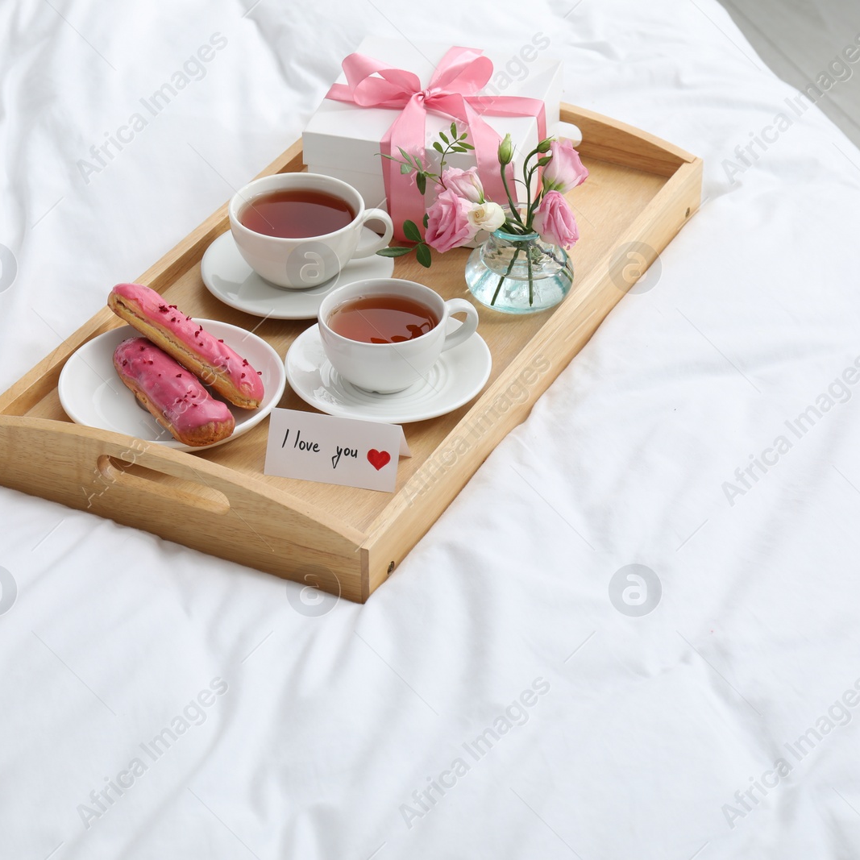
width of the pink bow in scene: 5.8 in
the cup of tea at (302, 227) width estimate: 3.2 in
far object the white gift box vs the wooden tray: the white gift box
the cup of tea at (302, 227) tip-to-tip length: 4.6 in
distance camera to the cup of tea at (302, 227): 47.6 in
